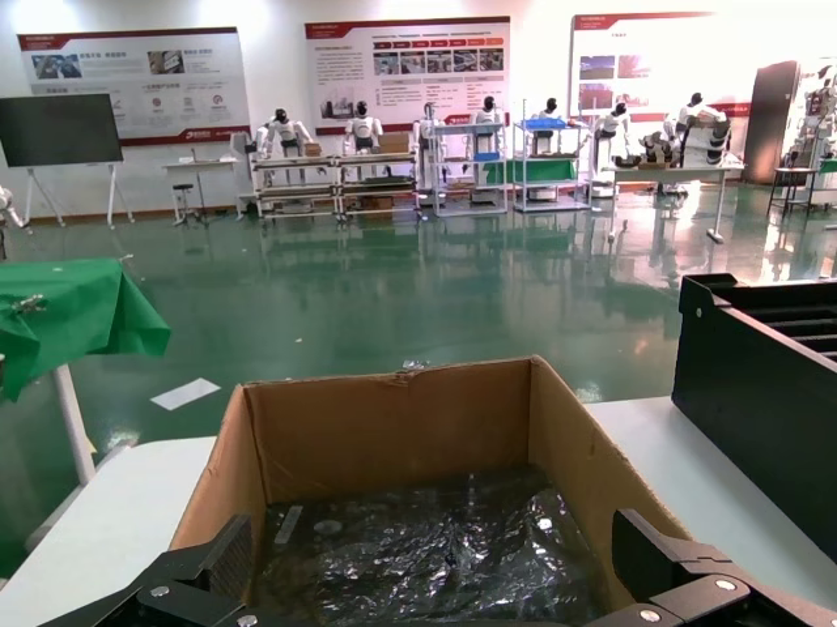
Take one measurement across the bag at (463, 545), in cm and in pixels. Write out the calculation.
Physical size: about 23.7 cm
Edges: (265, 548), (583, 544)
Size in the image = sqrt((583 - 265)^2 + (548 - 544)^2) = 318 px
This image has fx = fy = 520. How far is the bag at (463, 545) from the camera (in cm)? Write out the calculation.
Depth = focal length * physical size / size in the image = 520 * 23.7 / 318 = 38.8 cm
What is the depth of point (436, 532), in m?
0.40
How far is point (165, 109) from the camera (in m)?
6.16
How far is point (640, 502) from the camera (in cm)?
26.7
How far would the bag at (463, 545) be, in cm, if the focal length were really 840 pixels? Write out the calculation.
Depth = focal length * physical size / size in the image = 840 * 23.7 / 318 = 62.6 cm
